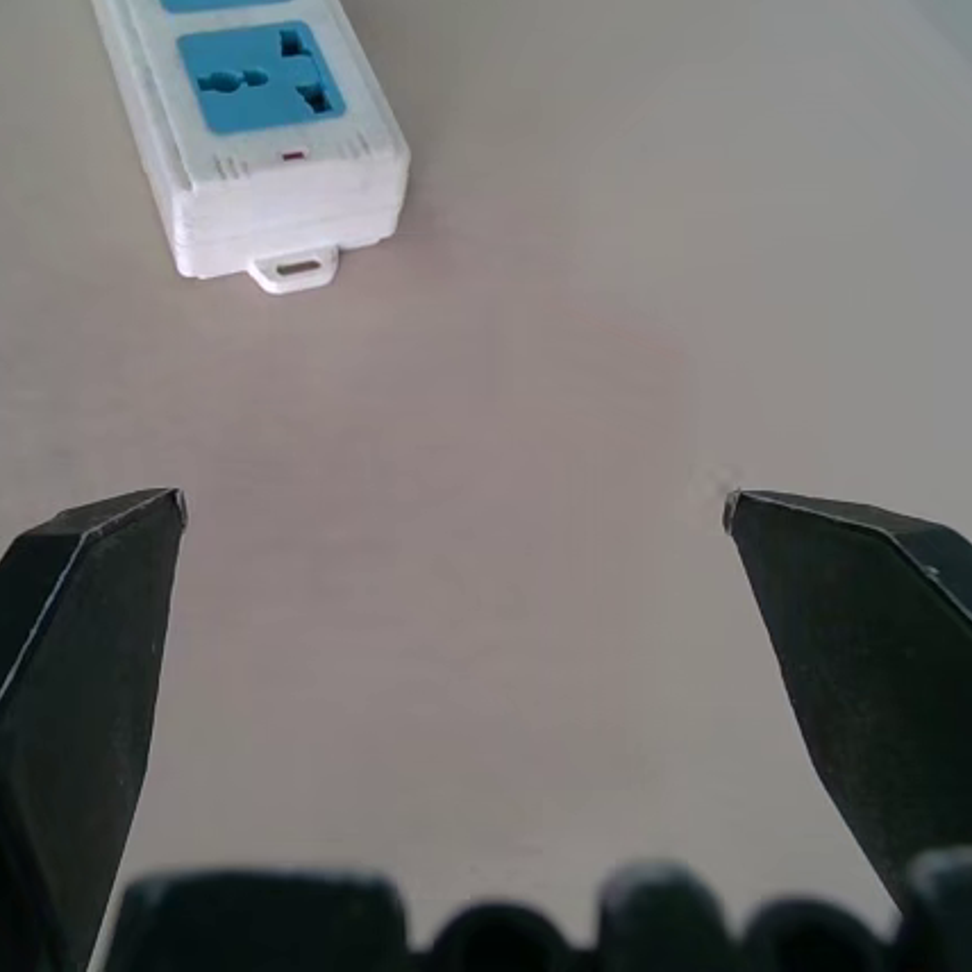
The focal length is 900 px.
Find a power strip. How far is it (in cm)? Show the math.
Pixel: (273, 153)
Edges: (127, 106), (354, 32)
Span in pixels = √((354 - 127)² + (106 - 32)²) = 239 px
Real span ≈ 6.0 cm
Distance = focal length · real span / span in pixels = 900 · 6.0 / 239 = 22.6 cm
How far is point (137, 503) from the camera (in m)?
0.091
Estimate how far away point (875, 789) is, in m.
0.076
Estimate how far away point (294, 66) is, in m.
0.221
